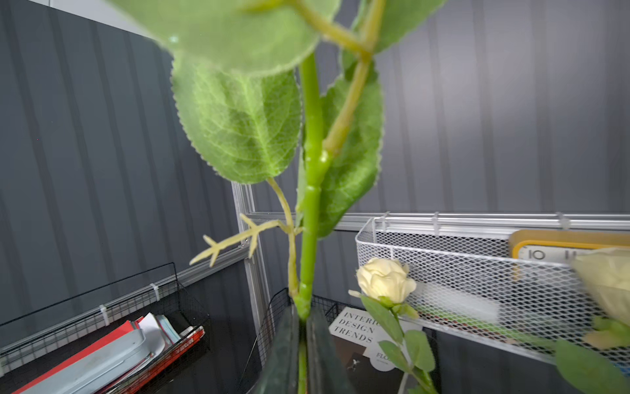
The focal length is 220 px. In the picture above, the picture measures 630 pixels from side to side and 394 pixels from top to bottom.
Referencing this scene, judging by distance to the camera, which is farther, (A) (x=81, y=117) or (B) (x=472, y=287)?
(A) (x=81, y=117)

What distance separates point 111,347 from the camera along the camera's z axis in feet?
1.215

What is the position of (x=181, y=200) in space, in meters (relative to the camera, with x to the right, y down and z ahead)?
(-0.320, 0.018, 0.569)

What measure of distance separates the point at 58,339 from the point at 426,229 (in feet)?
2.166

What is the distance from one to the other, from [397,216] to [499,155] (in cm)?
17.5

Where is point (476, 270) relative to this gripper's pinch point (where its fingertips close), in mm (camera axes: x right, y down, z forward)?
(211, 40, 183)

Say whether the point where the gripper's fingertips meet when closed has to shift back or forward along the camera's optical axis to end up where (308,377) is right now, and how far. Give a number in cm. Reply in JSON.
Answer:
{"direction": "back", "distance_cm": 2.9}

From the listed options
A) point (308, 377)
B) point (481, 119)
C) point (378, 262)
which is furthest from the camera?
point (481, 119)

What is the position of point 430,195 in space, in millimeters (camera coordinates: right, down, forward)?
(220, 3, 388)

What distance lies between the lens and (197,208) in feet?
1.970

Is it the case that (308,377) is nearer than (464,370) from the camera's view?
Yes

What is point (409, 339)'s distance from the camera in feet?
0.765

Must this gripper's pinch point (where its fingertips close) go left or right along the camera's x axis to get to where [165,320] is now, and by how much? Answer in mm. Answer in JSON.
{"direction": "left", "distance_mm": 303}

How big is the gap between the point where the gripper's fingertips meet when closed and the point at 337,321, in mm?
461

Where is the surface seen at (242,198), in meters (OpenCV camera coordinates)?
(-0.195, 0.016, 0.689)

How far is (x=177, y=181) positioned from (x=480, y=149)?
0.636 m

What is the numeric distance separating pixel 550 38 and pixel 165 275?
2.561 ft

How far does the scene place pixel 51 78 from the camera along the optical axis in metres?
0.403

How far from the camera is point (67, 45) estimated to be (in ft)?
1.378

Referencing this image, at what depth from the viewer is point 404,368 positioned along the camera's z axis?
26.2cm

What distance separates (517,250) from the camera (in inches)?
10.78

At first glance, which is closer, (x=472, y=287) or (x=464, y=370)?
(x=472, y=287)

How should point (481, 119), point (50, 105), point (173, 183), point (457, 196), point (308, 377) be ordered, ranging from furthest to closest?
point (173, 183) > point (50, 105) > point (457, 196) > point (481, 119) > point (308, 377)

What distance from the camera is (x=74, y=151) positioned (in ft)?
1.386

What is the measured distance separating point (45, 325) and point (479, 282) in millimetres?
694

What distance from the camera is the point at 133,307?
0.463m

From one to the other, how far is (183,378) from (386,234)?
60.2 centimetres
